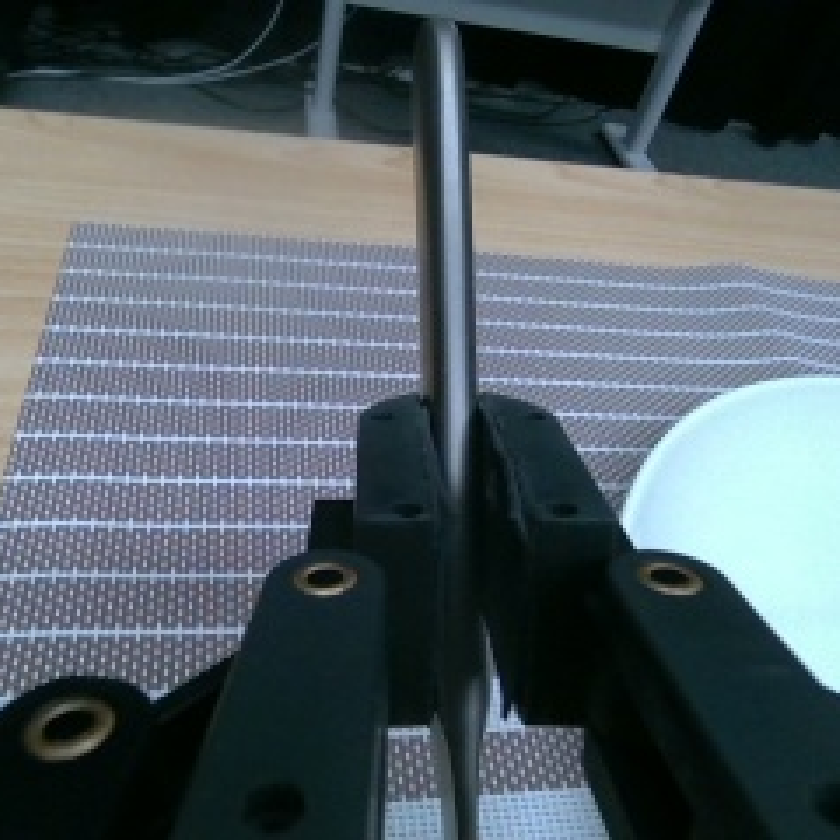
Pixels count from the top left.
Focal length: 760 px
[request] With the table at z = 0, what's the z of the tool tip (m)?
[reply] 0.061 m
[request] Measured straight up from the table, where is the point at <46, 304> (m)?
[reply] 0.000 m
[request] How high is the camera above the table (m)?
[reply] 0.145 m
